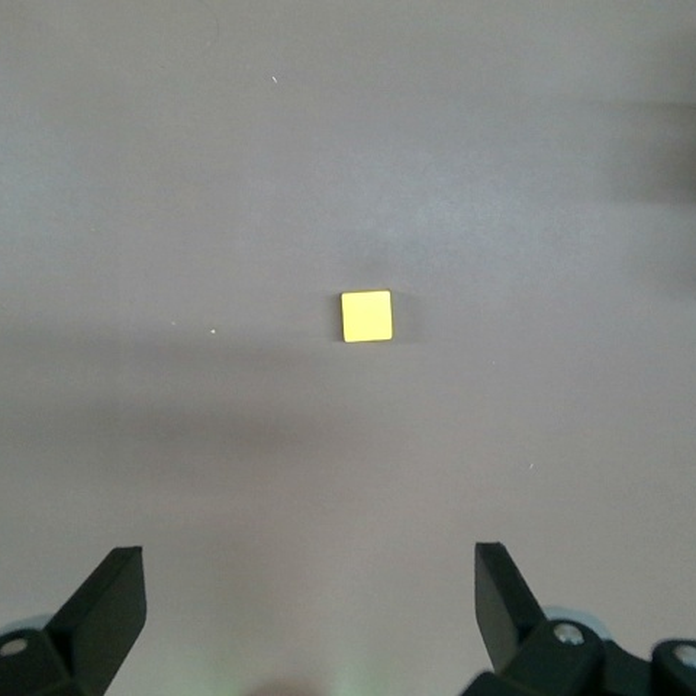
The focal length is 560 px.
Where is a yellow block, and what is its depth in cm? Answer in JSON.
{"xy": [367, 308], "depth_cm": 57.3}
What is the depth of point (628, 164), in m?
0.589
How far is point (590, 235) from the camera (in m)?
0.601
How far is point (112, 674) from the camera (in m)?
0.129
